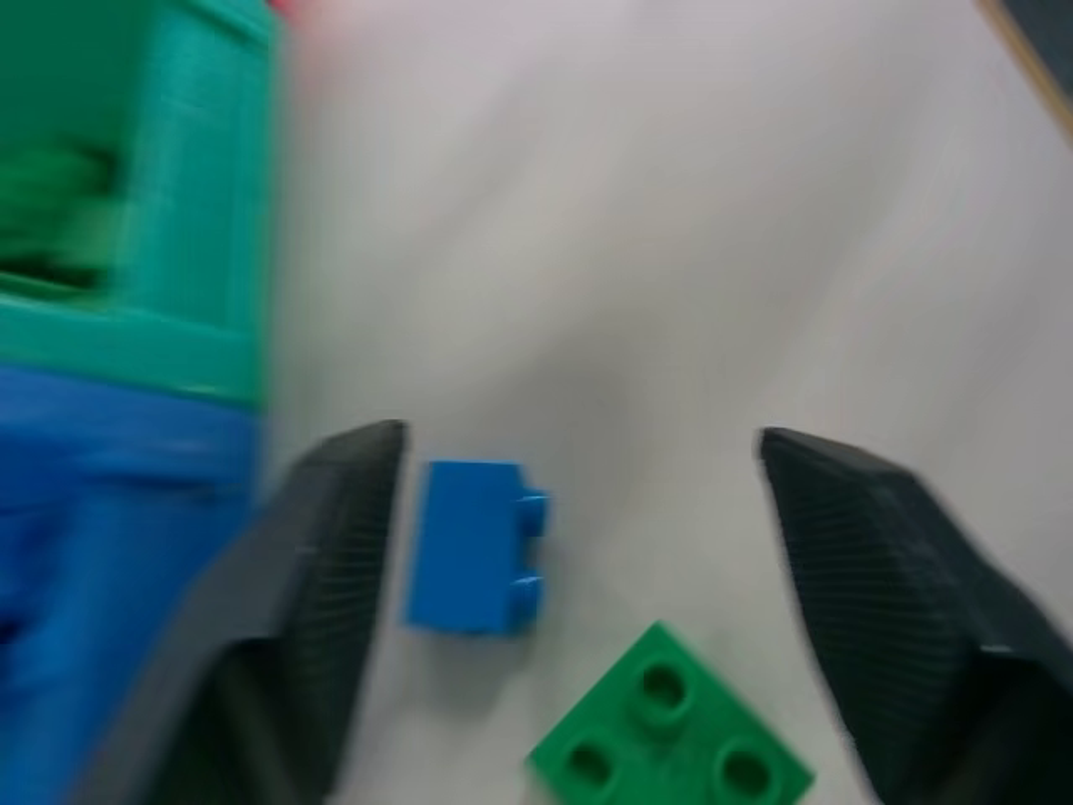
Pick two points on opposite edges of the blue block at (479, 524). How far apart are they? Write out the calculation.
True span ≈ 3.2 cm
Edge pixels: (473, 633), (483, 464)
Apparent span = √((483 − 473)² + (633 − 464)²) = 169 px
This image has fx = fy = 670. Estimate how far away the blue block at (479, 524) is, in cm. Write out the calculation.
Distance from the camera = focal length × true span / apparent span = 670 × 3.2 / 169 = 12.7 cm
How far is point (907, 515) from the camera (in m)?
0.070
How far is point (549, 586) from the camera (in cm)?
13.7
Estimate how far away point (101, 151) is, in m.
0.200
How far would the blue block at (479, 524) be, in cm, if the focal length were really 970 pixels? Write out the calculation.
Distance from the camera = focal length × true span / apparent span = 970 × 3.2 / 169 = 18.4 cm
